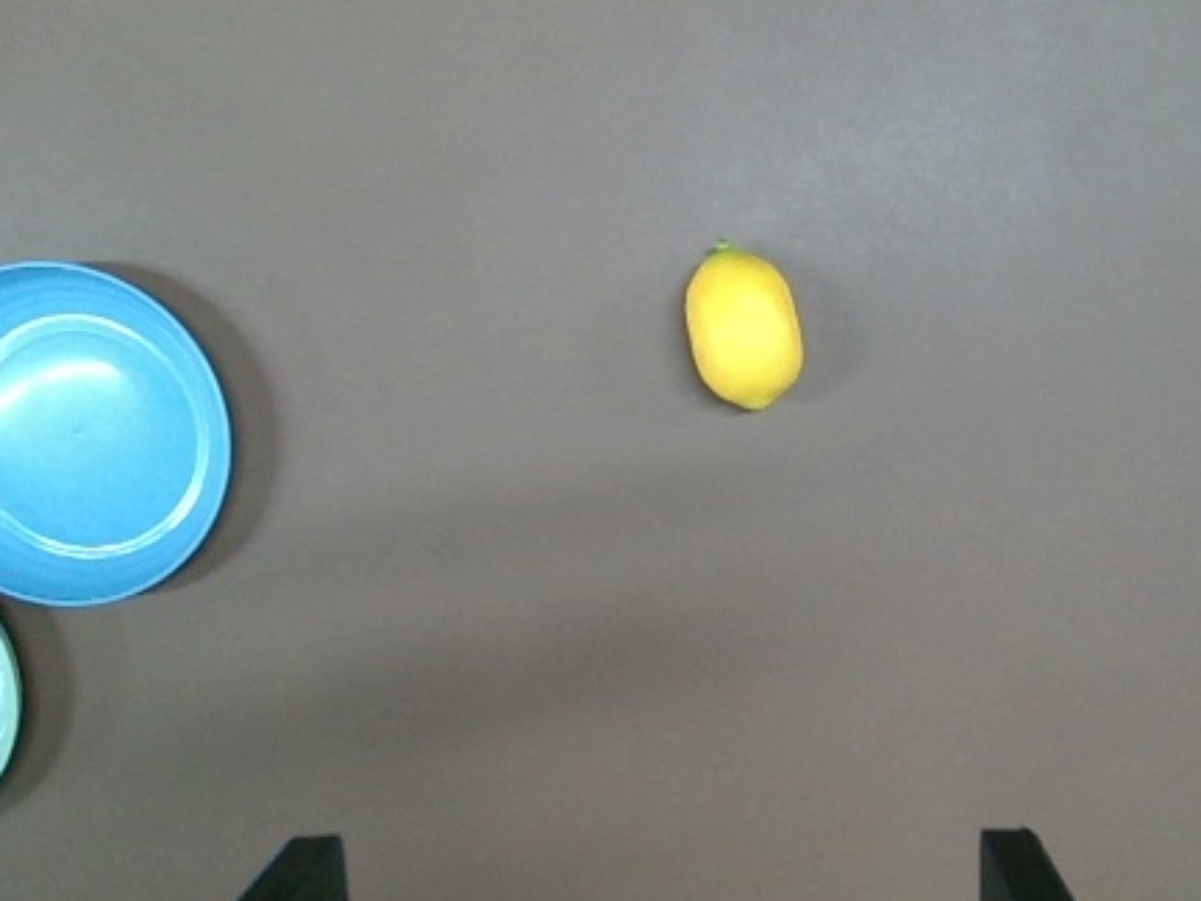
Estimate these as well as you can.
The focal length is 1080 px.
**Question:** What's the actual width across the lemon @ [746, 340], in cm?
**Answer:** Maybe 5.9 centimeters.

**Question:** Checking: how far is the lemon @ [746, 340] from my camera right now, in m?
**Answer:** Roughly 0.572 meters.

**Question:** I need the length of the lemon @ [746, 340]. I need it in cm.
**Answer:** That's around 9.3 centimeters.

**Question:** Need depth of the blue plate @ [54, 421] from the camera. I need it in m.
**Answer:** 0.632 meters from the camera.

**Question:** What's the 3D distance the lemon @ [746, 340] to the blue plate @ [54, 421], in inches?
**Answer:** Close to 16.4 inches.

